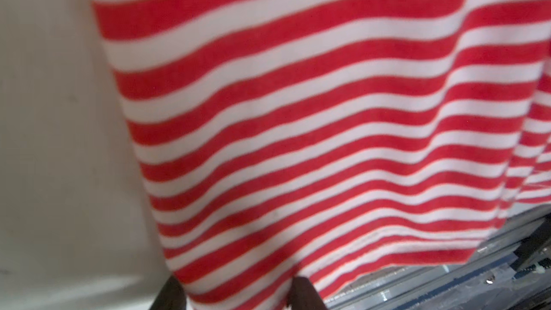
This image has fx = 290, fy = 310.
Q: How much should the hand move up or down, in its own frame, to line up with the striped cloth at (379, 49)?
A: up: 7.5 cm
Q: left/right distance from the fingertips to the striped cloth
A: right: 3.0 cm
